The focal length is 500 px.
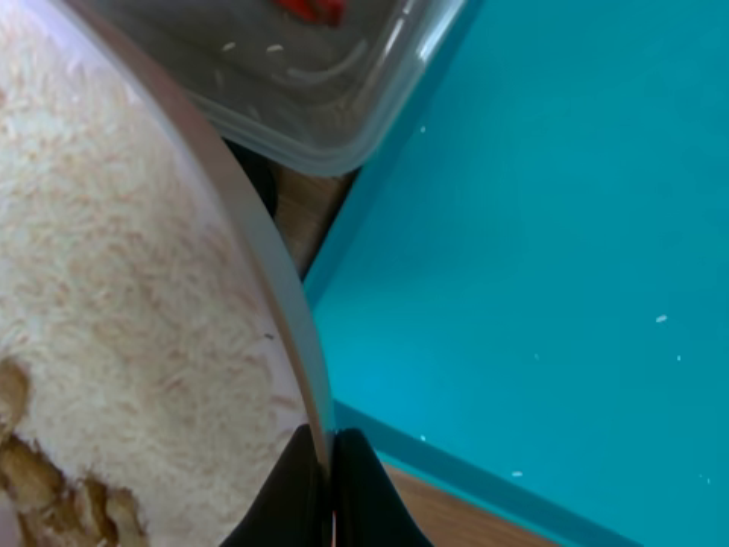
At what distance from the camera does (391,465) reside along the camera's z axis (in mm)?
320

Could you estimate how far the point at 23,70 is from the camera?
0.266 ft

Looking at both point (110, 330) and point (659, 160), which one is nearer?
point (110, 330)

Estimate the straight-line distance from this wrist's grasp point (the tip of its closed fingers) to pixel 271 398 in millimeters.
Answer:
16

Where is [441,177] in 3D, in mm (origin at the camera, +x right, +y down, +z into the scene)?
(38, -48, 251)

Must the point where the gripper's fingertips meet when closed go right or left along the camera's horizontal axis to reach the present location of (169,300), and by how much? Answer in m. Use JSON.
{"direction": "left", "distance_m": 0.028}

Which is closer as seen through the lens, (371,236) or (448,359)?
(371,236)

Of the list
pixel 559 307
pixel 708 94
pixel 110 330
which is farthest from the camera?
pixel 559 307

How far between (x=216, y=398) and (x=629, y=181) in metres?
0.231

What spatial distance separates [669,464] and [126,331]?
32.9 cm

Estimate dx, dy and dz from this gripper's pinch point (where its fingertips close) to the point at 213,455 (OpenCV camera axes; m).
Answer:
(-0.023, 0.002, 0.002)

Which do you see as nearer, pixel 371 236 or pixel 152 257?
pixel 152 257

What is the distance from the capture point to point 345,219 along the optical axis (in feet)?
0.831

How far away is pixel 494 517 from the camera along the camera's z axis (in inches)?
13.00

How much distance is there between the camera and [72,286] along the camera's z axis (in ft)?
0.306

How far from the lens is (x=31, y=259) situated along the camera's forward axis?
94mm

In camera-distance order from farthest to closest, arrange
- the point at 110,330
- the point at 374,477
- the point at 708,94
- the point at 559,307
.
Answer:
the point at 559,307, the point at 708,94, the point at 110,330, the point at 374,477

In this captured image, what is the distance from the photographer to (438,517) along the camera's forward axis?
33.3 cm

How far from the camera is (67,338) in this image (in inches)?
3.86

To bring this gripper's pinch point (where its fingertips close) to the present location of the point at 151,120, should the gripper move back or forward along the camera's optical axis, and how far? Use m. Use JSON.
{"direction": "back", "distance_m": 0.020}

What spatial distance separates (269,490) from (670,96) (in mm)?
252

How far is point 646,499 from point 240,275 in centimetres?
33.8

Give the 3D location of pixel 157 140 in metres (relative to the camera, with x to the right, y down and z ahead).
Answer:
(-0.033, -0.021, 0.076)

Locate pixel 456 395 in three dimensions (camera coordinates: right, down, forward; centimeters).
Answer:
(5.4, 7.2, 29.5)

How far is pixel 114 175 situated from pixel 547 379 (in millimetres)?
265

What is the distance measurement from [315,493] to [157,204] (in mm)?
52

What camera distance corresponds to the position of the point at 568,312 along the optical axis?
0.897 feet
